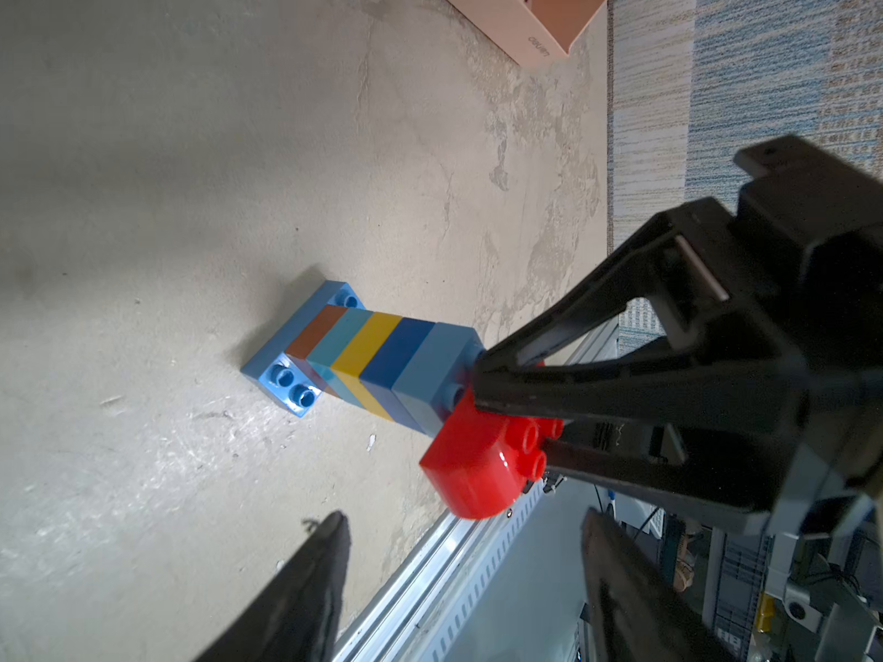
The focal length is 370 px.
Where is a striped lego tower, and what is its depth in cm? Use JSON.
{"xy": [374, 361], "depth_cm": 15.1}
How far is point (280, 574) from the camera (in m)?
0.073
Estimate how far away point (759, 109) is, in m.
0.499
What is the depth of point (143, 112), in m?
0.141
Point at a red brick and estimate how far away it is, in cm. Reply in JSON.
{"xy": [477, 464], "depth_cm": 10.8}
